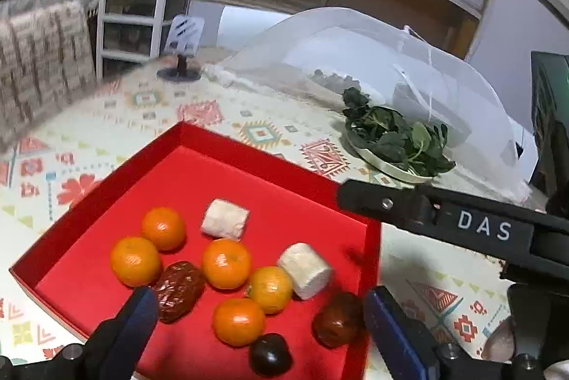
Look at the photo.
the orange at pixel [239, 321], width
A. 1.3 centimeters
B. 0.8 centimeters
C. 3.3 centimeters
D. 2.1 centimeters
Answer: C
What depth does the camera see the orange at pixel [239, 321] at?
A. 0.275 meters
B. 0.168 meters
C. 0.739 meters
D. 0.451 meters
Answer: B
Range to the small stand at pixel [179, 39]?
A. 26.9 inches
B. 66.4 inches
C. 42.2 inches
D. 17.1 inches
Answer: D
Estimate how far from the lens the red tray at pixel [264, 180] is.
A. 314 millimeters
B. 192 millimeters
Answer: A
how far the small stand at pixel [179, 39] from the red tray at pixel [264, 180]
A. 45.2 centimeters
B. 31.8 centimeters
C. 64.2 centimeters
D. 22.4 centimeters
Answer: B
